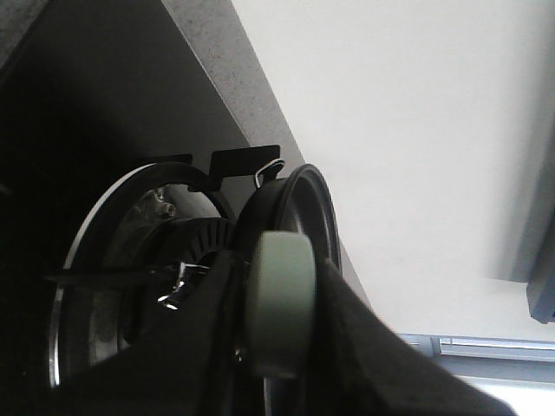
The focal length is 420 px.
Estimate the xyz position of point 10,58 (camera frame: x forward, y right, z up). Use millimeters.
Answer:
(178, -111, 54)

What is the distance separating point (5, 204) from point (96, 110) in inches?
2.76

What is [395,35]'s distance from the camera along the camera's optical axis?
0.389 metres

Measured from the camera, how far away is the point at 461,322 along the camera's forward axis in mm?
1021

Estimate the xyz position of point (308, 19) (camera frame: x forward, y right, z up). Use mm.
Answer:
(391, 27, 155)

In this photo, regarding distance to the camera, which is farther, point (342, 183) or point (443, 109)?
point (342, 183)

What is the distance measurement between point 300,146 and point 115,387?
50.1cm

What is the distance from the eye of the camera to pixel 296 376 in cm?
9.8

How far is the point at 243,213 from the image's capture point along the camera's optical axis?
22.4 centimetres

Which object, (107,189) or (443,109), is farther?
(443,109)

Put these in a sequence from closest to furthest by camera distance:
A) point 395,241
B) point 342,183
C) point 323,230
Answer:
point 323,230 → point 342,183 → point 395,241

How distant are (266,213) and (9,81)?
0.124 metres

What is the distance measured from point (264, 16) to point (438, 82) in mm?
184

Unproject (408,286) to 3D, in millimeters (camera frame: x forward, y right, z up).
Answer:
(892, 271, -204)

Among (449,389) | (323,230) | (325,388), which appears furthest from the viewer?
(323,230)

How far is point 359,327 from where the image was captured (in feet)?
0.269

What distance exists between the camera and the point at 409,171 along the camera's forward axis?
22.01 inches

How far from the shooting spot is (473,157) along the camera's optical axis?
518 mm

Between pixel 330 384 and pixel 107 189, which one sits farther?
pixel 107 189

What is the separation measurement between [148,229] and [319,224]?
13.1cm

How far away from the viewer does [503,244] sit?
2.247 feet

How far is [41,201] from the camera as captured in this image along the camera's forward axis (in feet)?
0.606

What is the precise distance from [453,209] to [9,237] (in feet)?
1.892
